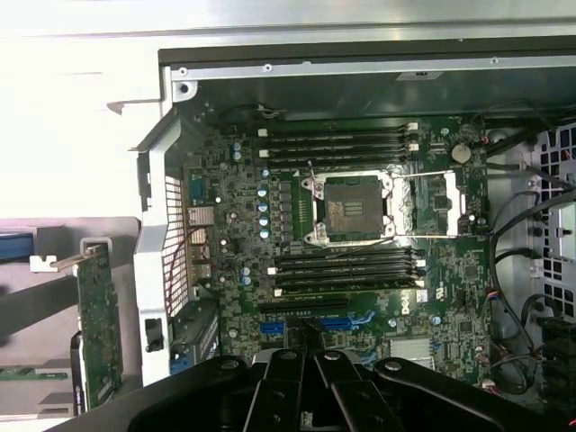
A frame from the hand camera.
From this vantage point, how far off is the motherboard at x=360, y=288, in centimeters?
35.7 centimeters.
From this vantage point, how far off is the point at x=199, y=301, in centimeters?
33.5 centimeters.
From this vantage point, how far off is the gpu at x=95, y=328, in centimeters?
31.1 centimeters.
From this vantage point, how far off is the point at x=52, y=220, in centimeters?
36.9 centimeters.
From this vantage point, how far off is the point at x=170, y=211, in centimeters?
27.1 centimeters.
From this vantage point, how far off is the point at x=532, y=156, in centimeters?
38.3 centimeters.
